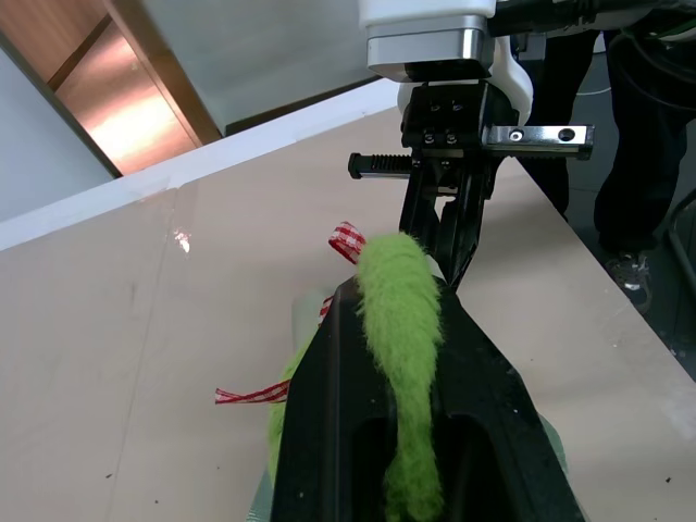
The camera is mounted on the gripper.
Input: What's the range from the camera to the spot at pixel [154, 198]? No need to be exact.
Output: 22 inches
Input: What's the range from the camera to the spot at pixel [426, 59]? No need to be exact.
Output: 6 inches
Input: What's the range from the camera to the spot at pixel [489, 52]? No need to be exact.
Output: 6 inches
